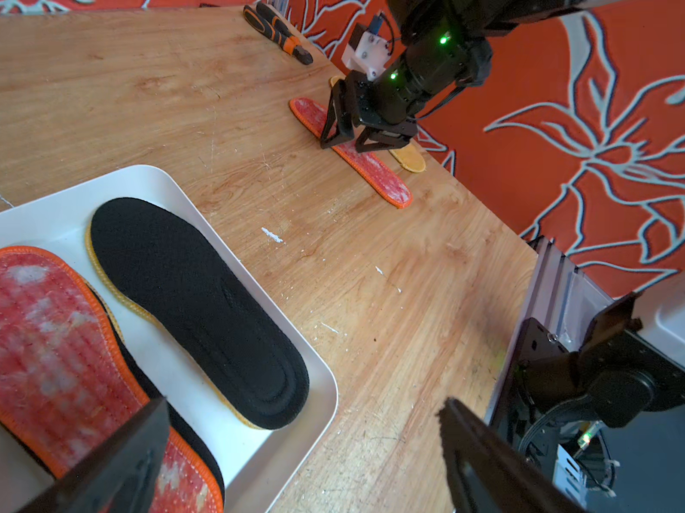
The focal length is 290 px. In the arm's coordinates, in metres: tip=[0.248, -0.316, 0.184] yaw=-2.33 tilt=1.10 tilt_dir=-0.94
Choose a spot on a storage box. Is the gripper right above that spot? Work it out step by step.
Storage box: pixel (39, 209)
Going straight down, the gripper lands at: (229, 438)
Offset right in the picture ≈ -0.170 m
Offset up in the picture ≈ 0.138 m
Picture right, in the arm's axes = (cos(yaw), sin(yaw)) = (cos(-2.33), sin(-2.33)) = (-0.688, -0.725)
Picture up, in the arm's axes = (-sin(yaw), cos(yaw)) = (0.725, -0.688)
Move = offset right × picture right + offset up × picture up = -0.170 × (-0.688, -0.725) + 0.138 × (0.725, -0.688) = (0.217, 0.028) m
Goal = tip + move = (0.248, -0.316) + (0.217, 0.028) = (0.465, -0.288) m
Distance to move = √(0.217² + 0.028²) = 0.219 m
Lined up (within 0.02 m)? 0.219 ≥ 0.02, so no
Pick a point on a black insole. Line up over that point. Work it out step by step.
Black insole: pixel (196, 307)
Going straight down, the gripper lands at: (229, 438)
Offset right in the picture ≈ -0.042 m
Offset up in the picture ≈ 0.086 m
Picture right, in the arm's axes = (cos(yaw), sin(yaw)) = (cos(-2.33), sin(-2.33)) = (-0.688, -0.725)
Picture up, in the arm's axes = (-sin(yaw), cos(yaw)) = (0.725, -0.688)
Move = offset right × picture right + offset up × picture up = -0.042 × (-0.688, -0.725) + 0.086 × (0.725, -0.688) = (0.091, -0.029) m
Goal = tip + move = (0.248, -0.316) + (0.091, -0.029) = (0.339, -0.345) m
Distance to move = √(0.091² + (-0.029)²) = 0.096 m
Already lined up (within 0.02 m)? 0.096 ≥ 0.02, so no
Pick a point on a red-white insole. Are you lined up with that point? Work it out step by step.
Red-white insole: pixel (48, 348)
Going straight down, the gripper lands at: (229, 438)
Offset right in the picture ≈ -0.128 m
Offset up in the picture ≈ 0.044 m
Picture right, in the arm's axes = (cos(yaw), sin(yaw)) = (cos(-2.33), sin(-2.33)) = (-0.688, -0.725)
Picture up, in the arm's axes = (-sin(yaw), cos(yaw)) = (0.725, -0.688)
Move = offset right × picture right + offset up × picture up = -0.128 × (-0.688, -0.725) + 0.044 × (0.725, -0.688) = (0.120, 0.063) m
Goal = tip + move = (0.248, -0.316) + (0.120, 0.063) = (0.368, -0.253) m
Distance to move = √(0.120² + 0.063²) = 0.136 m
Lined up (within 0.02 m)? 0.136 ≥ 0.02, so no
